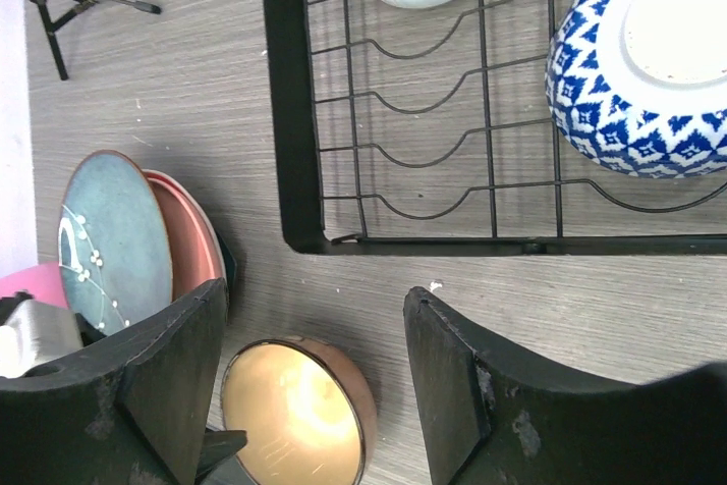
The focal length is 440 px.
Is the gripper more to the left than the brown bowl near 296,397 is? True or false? False
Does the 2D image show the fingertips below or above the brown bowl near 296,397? Above
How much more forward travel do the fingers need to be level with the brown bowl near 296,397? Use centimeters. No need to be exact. 6
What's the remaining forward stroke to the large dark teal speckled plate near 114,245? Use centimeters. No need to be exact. 20
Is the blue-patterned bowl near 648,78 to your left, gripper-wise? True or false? False
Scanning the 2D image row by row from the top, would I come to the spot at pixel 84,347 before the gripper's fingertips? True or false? False
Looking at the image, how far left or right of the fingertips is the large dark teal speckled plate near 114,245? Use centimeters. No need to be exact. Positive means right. -21
